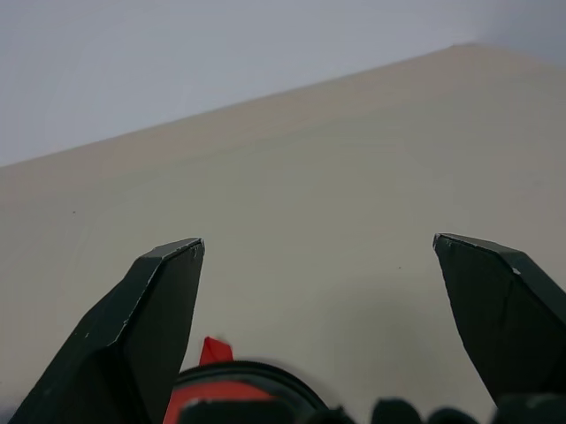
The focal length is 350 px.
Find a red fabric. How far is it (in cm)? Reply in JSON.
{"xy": [217, 351], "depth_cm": 22.2}
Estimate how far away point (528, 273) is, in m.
0.070
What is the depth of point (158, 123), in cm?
61.4
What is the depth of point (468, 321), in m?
0.085
